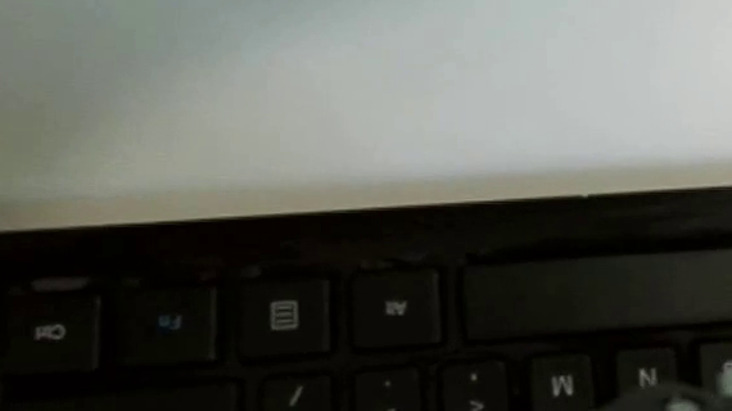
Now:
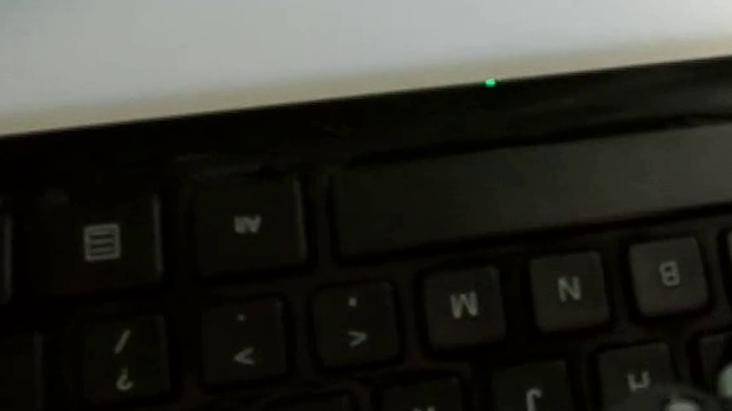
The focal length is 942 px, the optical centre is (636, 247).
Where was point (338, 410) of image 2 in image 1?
out of view
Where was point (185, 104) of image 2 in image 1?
[347, 196]
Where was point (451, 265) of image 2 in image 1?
[553, 351]
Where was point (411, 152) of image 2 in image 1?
[527, 254]
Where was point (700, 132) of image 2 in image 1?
out of view
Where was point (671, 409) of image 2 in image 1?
on the gripper
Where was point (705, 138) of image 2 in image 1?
out of view
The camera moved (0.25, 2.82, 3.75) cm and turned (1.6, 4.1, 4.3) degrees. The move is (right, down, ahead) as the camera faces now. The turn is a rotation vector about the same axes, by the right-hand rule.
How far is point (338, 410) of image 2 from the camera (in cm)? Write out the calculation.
In image 1: out of view, so can't triangulate
Depth by eye ≈ 16.6 cm
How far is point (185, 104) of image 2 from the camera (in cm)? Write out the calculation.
In image 1: (347, 196)
Lens distortion: small
Without the rotation = (347, 196) rotated by (-1.6, -4.1, -4.3) degrees = (270, 246)
Parallax in y = 246 − 104 = 142 px
Pixels from centre = 246 − 247 = -1 px
Depth = (focal length × move down − pixels from centre × move ahead) ÷ parallax = (942 × 2.82 − (-1) × 3.75) ÷ 142 = (2656.44 − (-3.75)) ÷ 142 = 2660.19 ÷ 142 = 18.7 cm
